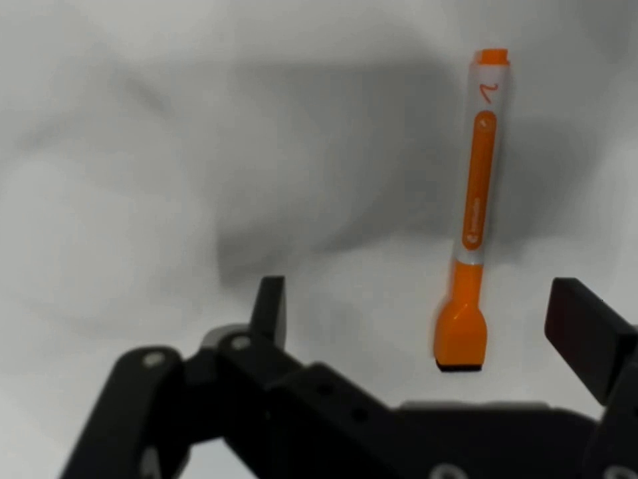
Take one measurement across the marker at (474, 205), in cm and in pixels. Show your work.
Real size: about 12.7 cm
Edge pixels: (457, 370), (492, 49)
Size in the image = sqrt((492 - 457)^2 + (370 - 49)^2) = 323 px
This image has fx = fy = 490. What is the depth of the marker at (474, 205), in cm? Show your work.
Distance from the camera = focal length * real size / size in the image = 490 * 12.7 / 323 = 19.3 cm
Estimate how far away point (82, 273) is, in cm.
19.7
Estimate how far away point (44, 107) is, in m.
0.176
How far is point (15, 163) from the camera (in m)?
0.181
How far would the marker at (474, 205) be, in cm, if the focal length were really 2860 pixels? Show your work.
Distance from the camera = focal length * real size / size in the image = 2860 * 12.7 / 323 = 112.5 cm
